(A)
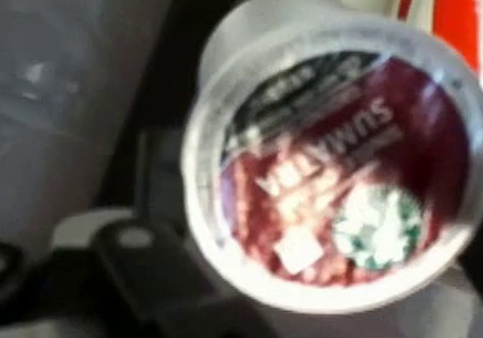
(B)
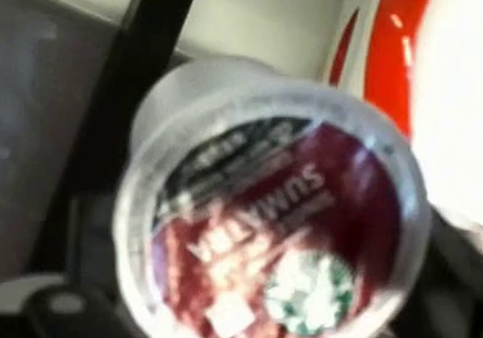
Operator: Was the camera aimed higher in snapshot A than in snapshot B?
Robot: no
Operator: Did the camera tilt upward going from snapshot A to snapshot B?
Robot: yes
